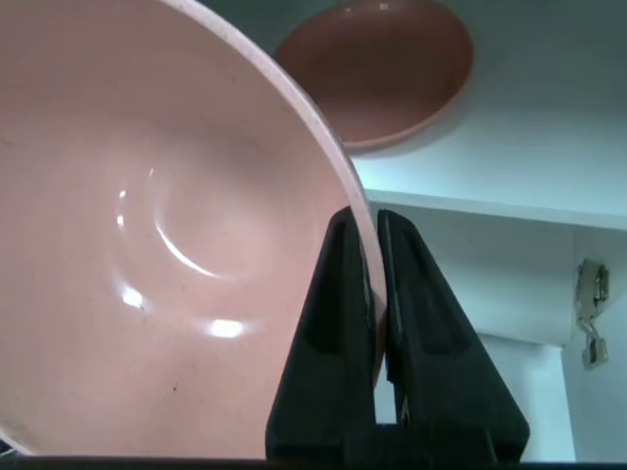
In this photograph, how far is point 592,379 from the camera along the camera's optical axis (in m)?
0.41

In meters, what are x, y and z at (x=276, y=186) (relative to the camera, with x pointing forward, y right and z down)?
(0.142, -0.012, -0.016)

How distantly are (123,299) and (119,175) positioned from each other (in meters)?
0.05

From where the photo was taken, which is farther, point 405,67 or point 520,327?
point 520,327

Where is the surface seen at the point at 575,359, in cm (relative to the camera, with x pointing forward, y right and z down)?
(46.2, 29.6, 14.1)

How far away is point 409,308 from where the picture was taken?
0.288 feet

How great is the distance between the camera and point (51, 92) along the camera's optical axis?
13.4 centimetres

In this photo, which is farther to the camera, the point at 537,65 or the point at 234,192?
the point at 537,65

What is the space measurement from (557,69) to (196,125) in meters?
0.32

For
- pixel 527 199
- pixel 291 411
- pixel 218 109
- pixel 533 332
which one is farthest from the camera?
pixel 533 332

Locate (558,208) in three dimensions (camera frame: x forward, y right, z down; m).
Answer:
(0.276, 0.164, -0.018)

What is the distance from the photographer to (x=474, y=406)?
0.07m

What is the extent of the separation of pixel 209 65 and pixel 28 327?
4.37 inches

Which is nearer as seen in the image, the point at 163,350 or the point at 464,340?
the point at 464,340

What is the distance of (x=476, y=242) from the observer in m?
0.56

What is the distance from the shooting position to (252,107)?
12.4cm

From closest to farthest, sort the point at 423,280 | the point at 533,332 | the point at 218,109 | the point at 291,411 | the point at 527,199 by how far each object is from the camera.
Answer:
the point at 291,411 → the point at 423,280 → the point at 218,109 → the point at 527,199 → the point at 533,332

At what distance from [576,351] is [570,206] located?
26.6 centimetres

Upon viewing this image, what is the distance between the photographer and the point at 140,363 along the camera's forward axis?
16.1cm

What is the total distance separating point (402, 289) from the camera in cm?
9.2

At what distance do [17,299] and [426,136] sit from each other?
273 mm

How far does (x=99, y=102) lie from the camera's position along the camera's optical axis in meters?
0.14

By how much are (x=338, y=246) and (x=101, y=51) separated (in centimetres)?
8.8
